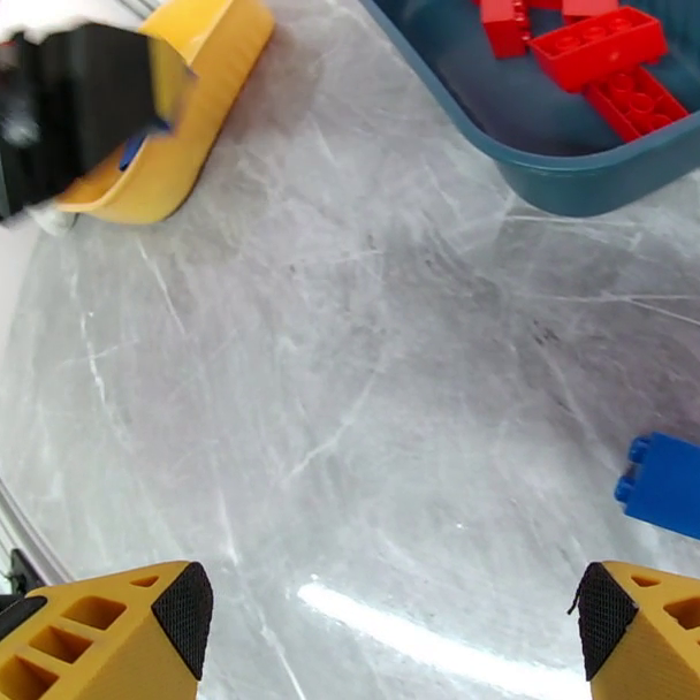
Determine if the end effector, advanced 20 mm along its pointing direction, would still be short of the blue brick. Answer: Yes
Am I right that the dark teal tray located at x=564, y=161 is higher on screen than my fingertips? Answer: Yes
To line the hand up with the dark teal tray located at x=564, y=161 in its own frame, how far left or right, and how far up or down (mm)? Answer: 57 to the right and 74 up
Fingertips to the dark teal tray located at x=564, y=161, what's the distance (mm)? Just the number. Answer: 140
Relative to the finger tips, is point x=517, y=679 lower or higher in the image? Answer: Lower
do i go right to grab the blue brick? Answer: Yes
